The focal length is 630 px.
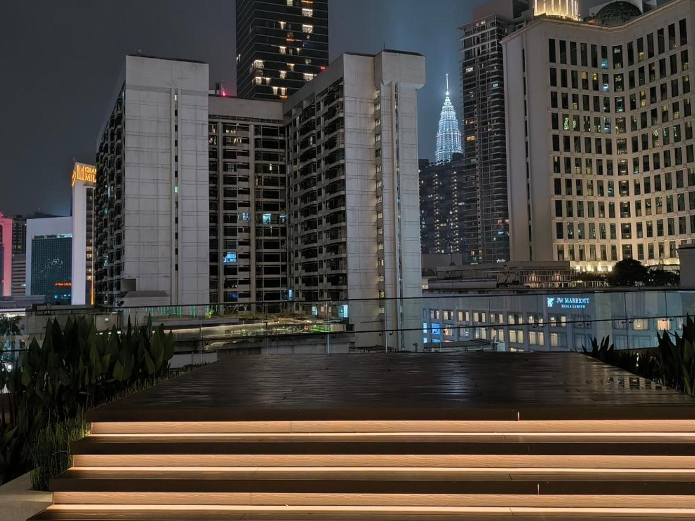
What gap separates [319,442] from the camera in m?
4.92

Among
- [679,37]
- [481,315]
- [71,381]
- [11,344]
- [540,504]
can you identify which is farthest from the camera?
[679,37]

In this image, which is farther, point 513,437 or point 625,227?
point 625,227

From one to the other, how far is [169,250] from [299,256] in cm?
1416

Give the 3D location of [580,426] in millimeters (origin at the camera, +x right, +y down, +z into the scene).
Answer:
(1823, 1291, 4972)

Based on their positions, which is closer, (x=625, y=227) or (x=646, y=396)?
(x=646, y=396)

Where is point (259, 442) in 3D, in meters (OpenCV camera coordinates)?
(-0.68, 1.40, 4.93)

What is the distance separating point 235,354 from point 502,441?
8.08m

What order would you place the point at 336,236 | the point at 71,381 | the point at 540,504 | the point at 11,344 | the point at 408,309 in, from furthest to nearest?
the point at 336,236, the point at 408,309, the point at 11,344, the point at 71,381, the point at 540,504

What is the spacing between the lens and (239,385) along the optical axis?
23.4 feet

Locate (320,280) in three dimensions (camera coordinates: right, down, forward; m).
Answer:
(-2.38, 1.68, 54.81)

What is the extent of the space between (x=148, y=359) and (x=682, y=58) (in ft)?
249

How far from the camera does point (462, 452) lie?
4681 mm

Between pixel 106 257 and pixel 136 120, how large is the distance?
55.8 ft

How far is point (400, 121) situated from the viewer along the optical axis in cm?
4735

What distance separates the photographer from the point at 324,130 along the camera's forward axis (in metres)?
52.3

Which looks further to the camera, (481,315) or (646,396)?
(481,315)

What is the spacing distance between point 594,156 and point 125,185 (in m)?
54.7

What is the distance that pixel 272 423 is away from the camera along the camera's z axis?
5147mm

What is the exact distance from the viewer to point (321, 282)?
54.5 metres

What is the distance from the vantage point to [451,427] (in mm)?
5016

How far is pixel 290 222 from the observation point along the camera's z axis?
2443 inches

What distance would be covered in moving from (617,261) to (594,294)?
65.5 metres
